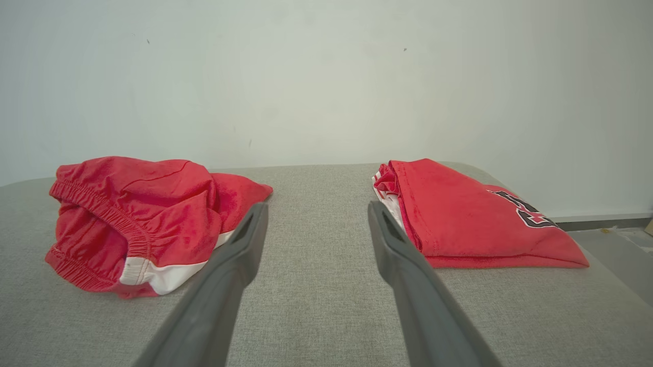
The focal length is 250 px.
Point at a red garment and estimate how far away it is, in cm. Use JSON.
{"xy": [475, 227], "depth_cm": 26.2}
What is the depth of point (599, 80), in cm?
56.7
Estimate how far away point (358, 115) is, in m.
0.613
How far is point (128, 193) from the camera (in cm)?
26.2
